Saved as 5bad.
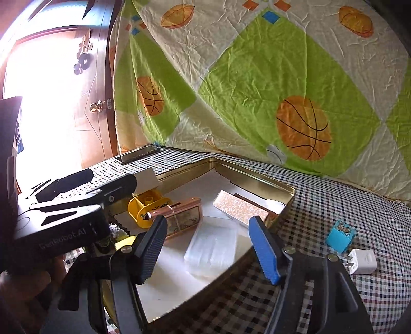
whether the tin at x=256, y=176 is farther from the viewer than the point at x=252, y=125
no
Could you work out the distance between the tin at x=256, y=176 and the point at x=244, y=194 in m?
0.041
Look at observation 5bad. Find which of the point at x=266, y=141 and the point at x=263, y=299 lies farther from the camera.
point at x=266, y=141
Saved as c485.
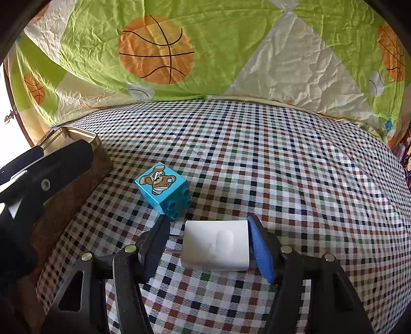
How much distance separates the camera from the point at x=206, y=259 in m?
0.098
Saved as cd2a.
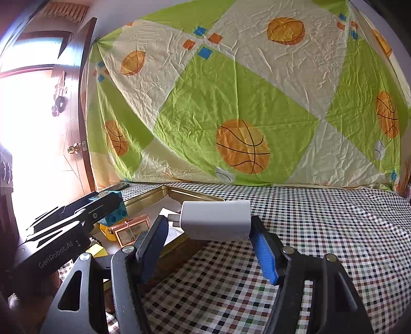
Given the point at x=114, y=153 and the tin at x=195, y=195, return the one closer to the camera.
tin at x=195, y=195
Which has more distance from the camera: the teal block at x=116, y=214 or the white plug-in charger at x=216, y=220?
teal block
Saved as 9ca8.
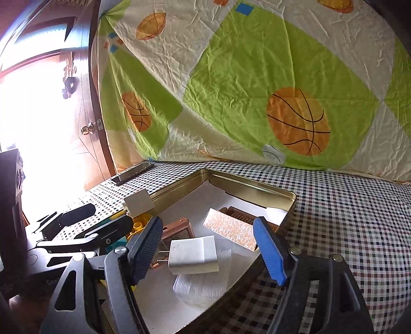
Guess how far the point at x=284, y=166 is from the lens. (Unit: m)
0.386
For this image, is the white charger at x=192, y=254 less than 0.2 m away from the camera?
yes
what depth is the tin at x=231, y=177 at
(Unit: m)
0.286
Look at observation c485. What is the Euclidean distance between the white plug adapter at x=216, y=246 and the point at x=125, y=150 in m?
0.191
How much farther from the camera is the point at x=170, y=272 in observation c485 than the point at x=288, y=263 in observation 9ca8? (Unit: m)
0.042
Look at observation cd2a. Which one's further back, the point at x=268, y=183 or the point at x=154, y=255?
point at x=268, y=183
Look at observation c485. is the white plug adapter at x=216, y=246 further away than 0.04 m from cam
yes
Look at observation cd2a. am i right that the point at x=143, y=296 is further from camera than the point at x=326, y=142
no
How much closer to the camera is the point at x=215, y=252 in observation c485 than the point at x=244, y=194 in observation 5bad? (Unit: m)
0.195
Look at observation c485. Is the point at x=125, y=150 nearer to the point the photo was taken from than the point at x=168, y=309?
no
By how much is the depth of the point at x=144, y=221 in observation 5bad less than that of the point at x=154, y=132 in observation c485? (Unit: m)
0.042
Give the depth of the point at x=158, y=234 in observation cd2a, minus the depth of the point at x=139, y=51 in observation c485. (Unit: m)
-0.114
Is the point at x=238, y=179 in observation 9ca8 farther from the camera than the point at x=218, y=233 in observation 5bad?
yes
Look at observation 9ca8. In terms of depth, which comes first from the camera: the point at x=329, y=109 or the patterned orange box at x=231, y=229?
patterned orange box at x=231, y=229
